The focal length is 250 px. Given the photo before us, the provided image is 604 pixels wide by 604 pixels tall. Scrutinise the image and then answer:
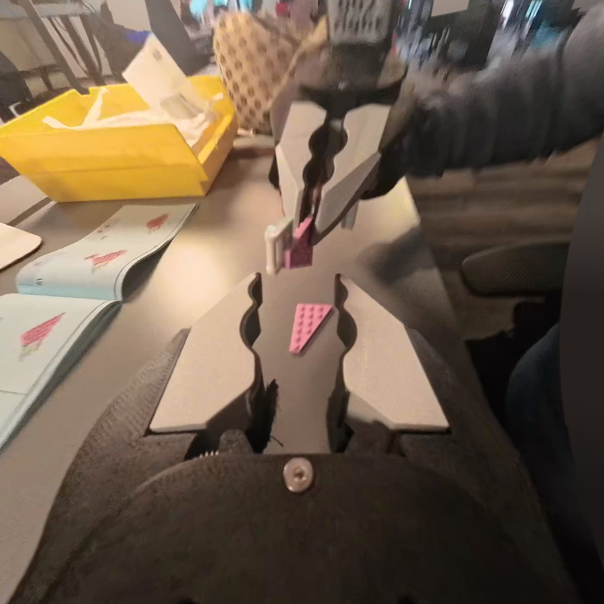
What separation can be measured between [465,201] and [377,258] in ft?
5.40

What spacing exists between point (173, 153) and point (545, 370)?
1.537 feet

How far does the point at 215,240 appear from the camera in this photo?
31.4 cm

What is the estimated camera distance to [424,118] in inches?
9.29

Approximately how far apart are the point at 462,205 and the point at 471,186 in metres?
0.25

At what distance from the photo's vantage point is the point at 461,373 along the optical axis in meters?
0.18

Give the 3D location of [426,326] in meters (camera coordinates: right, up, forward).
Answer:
(0.102, -0.020, 0.209)

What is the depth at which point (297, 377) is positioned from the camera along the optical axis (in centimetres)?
18.9

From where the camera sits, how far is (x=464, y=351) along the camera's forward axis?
0.627 ft

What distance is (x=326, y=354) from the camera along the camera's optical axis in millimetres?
199

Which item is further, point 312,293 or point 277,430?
point 312,293

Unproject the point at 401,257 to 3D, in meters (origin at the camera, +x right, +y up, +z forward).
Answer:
(0.104, 0.046, 0.265)

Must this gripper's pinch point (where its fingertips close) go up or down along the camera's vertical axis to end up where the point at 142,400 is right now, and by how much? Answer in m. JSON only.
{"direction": "down", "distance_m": 0.042}

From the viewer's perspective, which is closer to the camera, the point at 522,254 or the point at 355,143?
the point at 355,143

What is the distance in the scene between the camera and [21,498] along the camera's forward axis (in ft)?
0.49

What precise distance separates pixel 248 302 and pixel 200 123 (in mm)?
436

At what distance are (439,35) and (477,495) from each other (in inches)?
206.24

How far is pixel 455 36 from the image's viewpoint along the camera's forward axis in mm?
3251

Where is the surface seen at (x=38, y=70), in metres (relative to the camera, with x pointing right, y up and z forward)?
(-2.162, 1.901, 2.082)

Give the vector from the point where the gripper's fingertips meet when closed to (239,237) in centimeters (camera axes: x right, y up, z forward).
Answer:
(-7.7, 6.5, 16.0)

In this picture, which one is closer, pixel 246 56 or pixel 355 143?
pixel 355 143

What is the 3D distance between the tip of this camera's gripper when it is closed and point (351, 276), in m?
0.11

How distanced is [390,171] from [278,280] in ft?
0.47

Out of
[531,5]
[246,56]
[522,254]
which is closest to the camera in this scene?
[522,254]

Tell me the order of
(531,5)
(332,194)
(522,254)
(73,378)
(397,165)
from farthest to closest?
(531,5), (522,254), (397,165), (73,378), (332,194)

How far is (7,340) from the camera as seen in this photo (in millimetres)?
220

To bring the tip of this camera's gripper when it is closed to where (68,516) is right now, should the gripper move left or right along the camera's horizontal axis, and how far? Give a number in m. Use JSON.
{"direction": "left", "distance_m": 0.044}
